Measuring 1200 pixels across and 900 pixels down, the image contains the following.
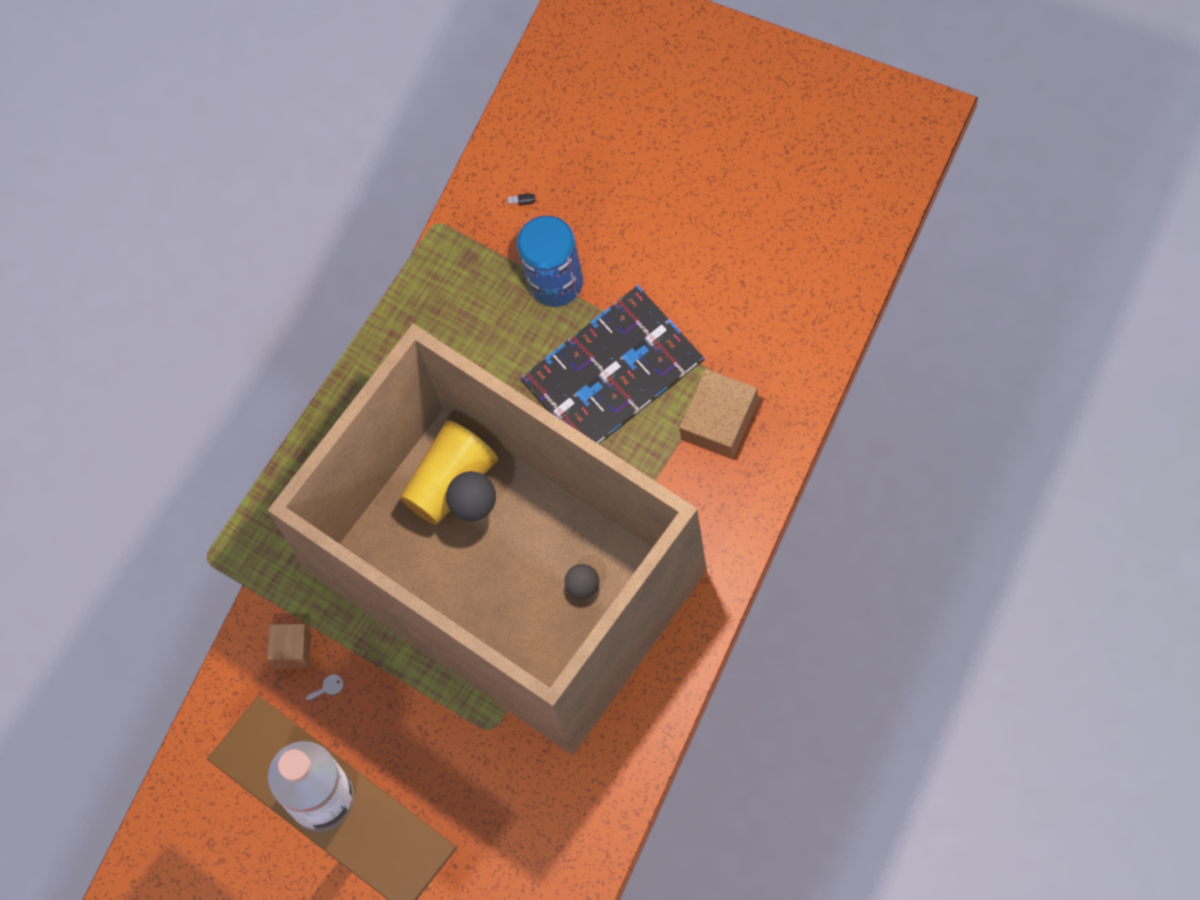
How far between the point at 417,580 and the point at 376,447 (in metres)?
0.165

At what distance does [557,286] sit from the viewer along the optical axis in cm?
316.9

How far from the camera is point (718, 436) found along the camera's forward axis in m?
3.111

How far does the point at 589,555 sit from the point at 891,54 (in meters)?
1.462

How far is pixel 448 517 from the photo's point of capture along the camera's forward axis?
10.327 feet

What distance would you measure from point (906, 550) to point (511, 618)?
42.03 inches

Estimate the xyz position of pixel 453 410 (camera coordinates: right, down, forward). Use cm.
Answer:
(-16.9, -4.6, 316.2)

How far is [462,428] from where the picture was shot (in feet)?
10.184

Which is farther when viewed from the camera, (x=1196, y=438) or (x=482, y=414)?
(x=1196, y=438)

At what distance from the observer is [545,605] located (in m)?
3.102

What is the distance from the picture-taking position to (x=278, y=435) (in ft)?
13.649

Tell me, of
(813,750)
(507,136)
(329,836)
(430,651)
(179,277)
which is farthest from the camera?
(179,277)

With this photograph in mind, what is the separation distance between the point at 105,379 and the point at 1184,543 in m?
1.643

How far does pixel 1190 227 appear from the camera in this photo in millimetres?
4150

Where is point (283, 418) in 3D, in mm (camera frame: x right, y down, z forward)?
(-481, -48, 4169)

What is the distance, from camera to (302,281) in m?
4.244

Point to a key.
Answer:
(328, 687)

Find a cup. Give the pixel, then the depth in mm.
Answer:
[443, 467], 3095 mm

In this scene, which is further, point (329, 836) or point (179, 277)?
point (179, 277)
